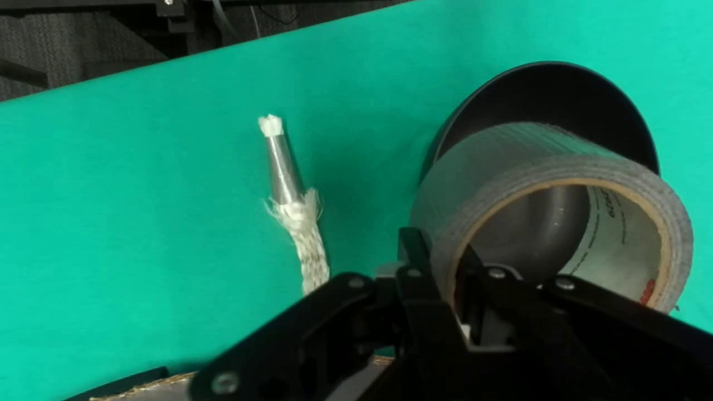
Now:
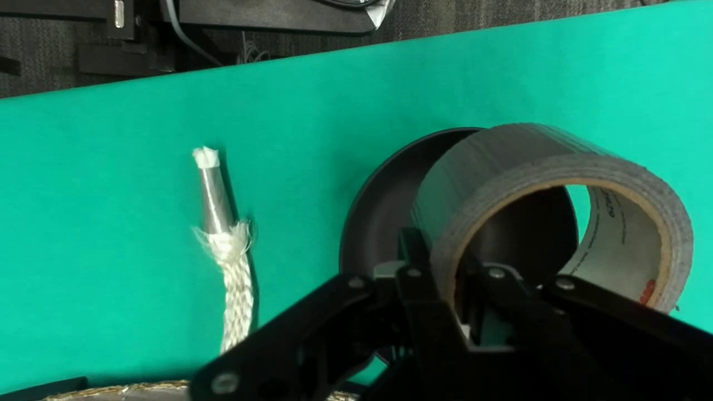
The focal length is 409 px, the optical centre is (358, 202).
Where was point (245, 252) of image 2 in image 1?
[316, 221]
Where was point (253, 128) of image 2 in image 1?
[312, 94]
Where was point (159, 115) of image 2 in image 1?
[217, 88]
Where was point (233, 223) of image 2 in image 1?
[302, 191]
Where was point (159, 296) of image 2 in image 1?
[233, 275]
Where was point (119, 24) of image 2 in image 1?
[169, 2]
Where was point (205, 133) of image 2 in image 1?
[265, 103]
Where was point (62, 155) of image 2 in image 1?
[125, 138]
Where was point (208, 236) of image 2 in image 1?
[279, 207]
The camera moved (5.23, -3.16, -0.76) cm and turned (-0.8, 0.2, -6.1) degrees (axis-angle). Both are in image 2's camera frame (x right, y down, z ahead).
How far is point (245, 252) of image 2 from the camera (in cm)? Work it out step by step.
Match in image 1: (316, 221)
Lens distortion: small
Without the rotation = (316, 221) rotated by (0.8, -0.2, 6.1) degrees = (313, 211)
Shift in x = 313 - 245 = 68 px
Pixels from centre = 313 - 358 = -45 px
Depth = (focal length * move right - pixels from centre * move ahead) / shift = (409 * 5.23 - (-45) * (-0.76)) / 68 = (2139.07 - 34.2) / 68 = 2104.87 / 68 = 31.0 cm
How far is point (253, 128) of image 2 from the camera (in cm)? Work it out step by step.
Match in image 1: (312, 94)
Lens distortion: small
Without the rotation = (312, 94) rotated by (0.8, -0.2, 6.1) degrees = (322, 83)
Shift in x = 322 - 253 = 69 px
Pixels from centre = 322 - 358 = -36 px
Depth = (focal length * move right - pixels from centre * move ahead) / shift = (409 * 5.23 - (-36) * (-0.76)) / 69 = (2139.07 - 27.36) / 69 = 2111.71 / 69 = 30.6 cm
